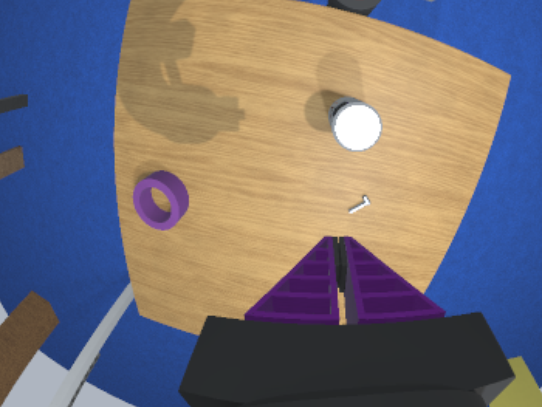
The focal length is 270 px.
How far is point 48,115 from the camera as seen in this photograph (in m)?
1.23

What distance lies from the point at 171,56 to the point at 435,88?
479mm

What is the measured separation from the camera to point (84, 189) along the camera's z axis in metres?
1.40

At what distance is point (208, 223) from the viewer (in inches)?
22.31

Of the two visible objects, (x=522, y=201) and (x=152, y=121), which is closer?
(x=152, y=121)

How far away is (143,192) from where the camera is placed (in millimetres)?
518

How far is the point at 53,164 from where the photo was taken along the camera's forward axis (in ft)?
4.50

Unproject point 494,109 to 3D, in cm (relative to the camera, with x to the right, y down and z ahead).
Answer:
(41.6, -17.4, 36.9)

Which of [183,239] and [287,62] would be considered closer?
[287,62]

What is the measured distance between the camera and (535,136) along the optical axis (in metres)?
0.86

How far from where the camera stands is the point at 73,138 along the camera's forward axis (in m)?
1.26

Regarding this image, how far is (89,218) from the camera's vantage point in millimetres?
1485

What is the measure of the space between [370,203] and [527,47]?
120.8 centimetres

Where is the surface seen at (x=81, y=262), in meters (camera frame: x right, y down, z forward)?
(-1.427, 0.457, 1.694)

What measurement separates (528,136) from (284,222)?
1307 mm

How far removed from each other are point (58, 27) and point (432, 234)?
1950 millimetres

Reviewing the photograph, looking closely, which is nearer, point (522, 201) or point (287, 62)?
point (287, 62)

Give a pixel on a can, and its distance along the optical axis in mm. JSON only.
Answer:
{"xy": [355, 124], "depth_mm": 321}
